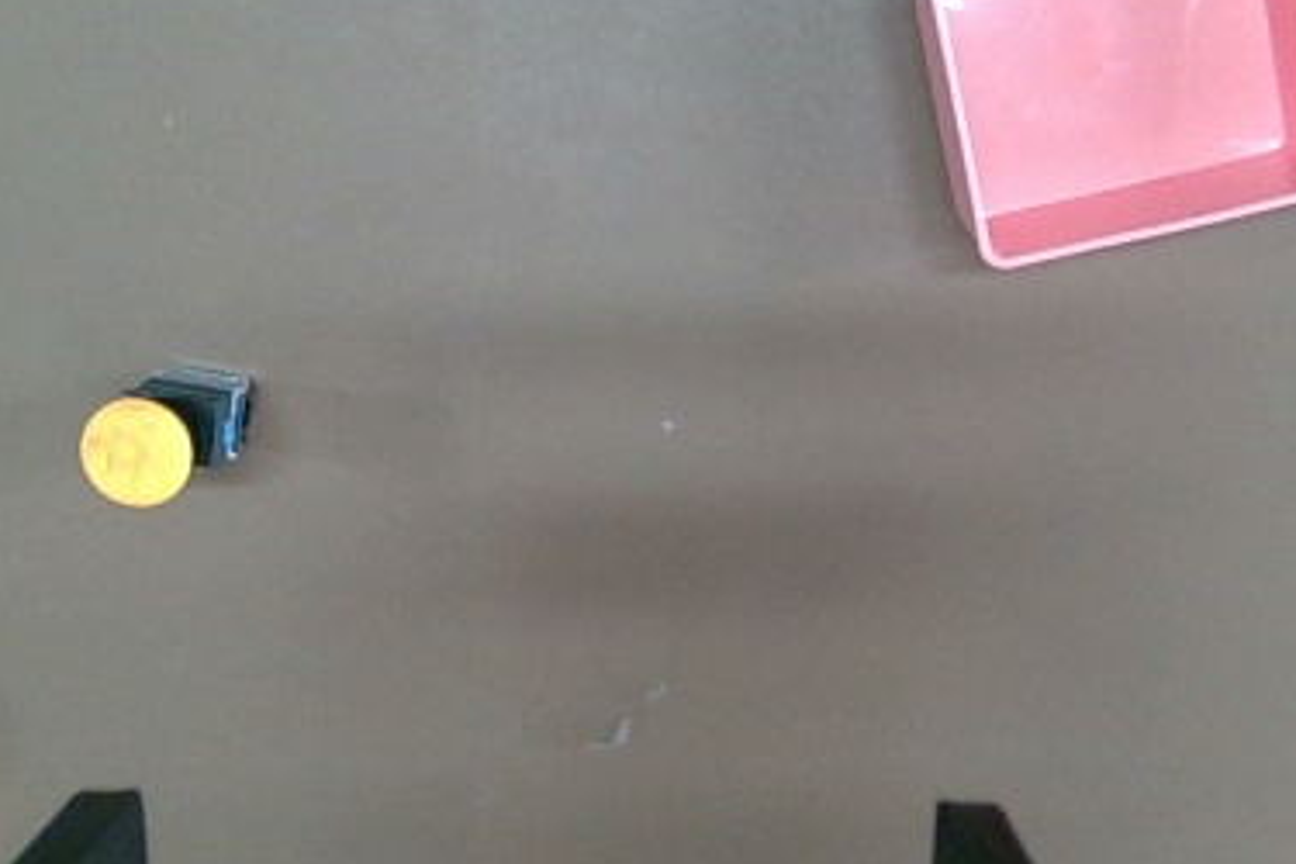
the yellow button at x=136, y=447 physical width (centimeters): 3.9
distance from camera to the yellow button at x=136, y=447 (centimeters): 46.7
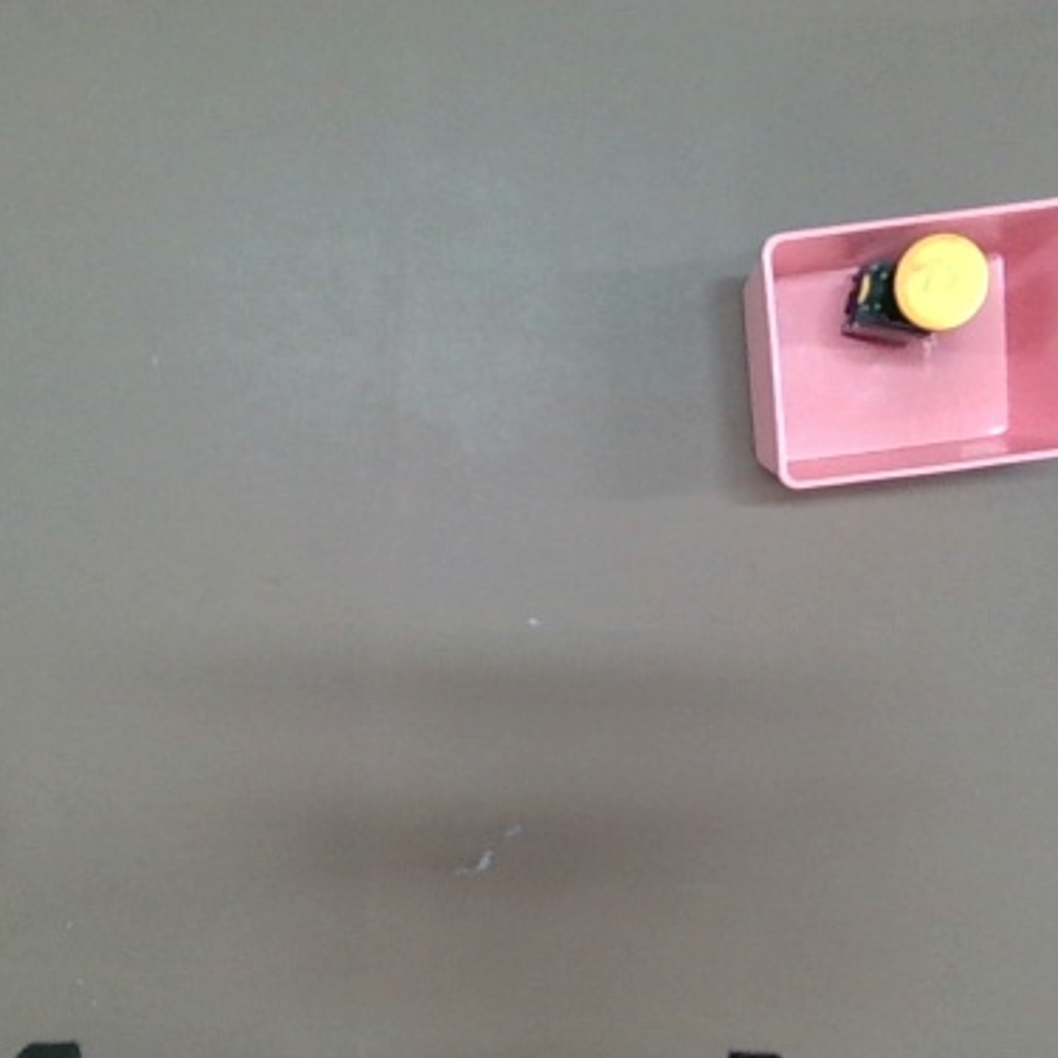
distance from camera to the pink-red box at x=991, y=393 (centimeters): 54.4
